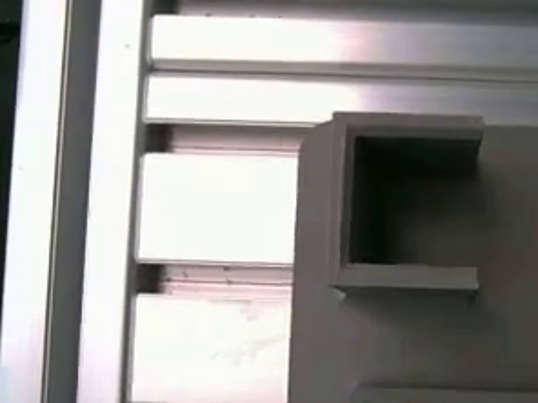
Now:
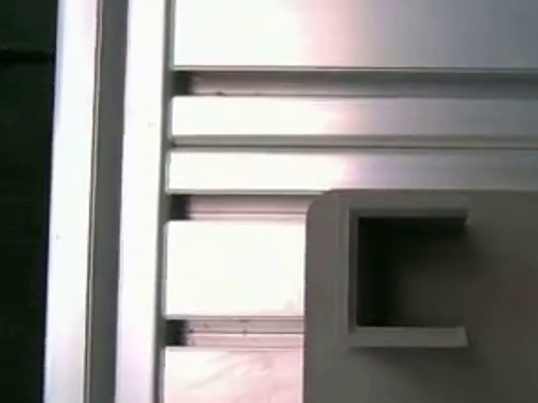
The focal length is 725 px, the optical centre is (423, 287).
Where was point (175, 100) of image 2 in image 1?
[156, 19]
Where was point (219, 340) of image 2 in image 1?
[199, 289]
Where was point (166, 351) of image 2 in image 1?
[138, 298]
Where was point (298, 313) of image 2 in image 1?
[288, 259]
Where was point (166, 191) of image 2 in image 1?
[144, 119]
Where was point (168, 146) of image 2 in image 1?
[147, 70]
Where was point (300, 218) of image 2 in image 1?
[293, 153]
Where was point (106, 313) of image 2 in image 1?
[72, 255]
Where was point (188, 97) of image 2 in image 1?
[171, 16]
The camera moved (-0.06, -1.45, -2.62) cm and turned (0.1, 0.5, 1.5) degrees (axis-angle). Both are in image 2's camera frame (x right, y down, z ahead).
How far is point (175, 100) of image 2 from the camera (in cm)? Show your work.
Same point in image 1: (156, 19)
Lens distortion: small
With the camera's turn undone = (156, 19) rotated by (-0.1, -0.5, -1.5) degrees = (142, 27)
Shift in y = 27 - 100 = -73 px
Pixels from centre = 27 - 287 = -260 px
Depth = (focal length * move down - pixels from centre * move ahead) / shift = (725 * (-1.45) - (-260) * (-2.62)) / (-73) = (-1051.25 - 681.2) / (-73) = -1732.45 / (-73) = 23.7 cm
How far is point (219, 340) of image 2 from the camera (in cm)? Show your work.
Same point in image 1: (199, 289)
Lens distortion: small
With the camera's turn undone = (199, 289) rotated by (-0.1, -0.5, -1.5) degrees = (192, 296)
Shift in y = 296 - 340 = -44 px
Pixels from centre = 296 - 287 = 9 px
Depth = (focal length * move down - pixels from centre * move ahead) / shift = (725 * (-1.45) - 9 * (-2.62)) / (-44) = (-1051.25 - (-23.58)) / (-44) = -1027.67 / (-44) = 23.4 cm
